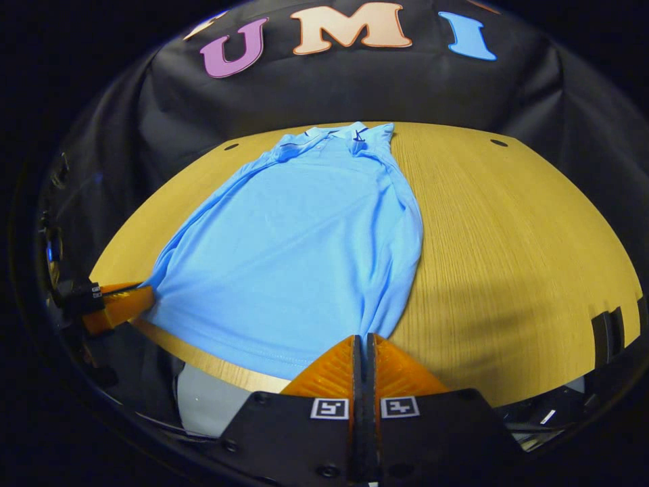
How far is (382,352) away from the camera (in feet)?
0.363

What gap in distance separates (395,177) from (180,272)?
329 millimetres

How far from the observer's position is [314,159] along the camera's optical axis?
0.386 meters

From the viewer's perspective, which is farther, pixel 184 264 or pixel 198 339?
pixel 184 264

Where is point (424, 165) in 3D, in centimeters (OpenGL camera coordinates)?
(16.5, 15.4, -31.7)

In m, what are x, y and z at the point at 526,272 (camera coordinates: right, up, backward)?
(0.195, -0.031, -0.141)

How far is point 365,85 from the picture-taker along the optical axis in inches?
19.30

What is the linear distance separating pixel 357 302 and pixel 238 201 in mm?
261

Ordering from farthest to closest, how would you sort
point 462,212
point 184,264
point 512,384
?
point 184,264 > point 462,212 > point 512,384

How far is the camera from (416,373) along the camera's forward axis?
83 mm

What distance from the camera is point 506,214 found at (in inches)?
7.87

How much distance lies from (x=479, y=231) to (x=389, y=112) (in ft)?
1.933

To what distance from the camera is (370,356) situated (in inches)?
4.22

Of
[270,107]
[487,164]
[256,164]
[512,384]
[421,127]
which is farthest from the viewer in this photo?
[270,107]

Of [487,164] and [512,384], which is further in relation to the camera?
[487,164]

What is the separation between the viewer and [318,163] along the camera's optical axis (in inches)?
14.61

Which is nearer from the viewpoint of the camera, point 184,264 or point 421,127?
point 184,264

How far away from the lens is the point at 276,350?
0.149 meters

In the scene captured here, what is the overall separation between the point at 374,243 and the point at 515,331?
0.165 m

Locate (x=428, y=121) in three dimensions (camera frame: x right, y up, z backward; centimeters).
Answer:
(31.5, 45.9, -53.7)

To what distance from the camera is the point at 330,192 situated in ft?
0.955

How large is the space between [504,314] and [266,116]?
0.855 m

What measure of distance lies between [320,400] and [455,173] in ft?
1.204
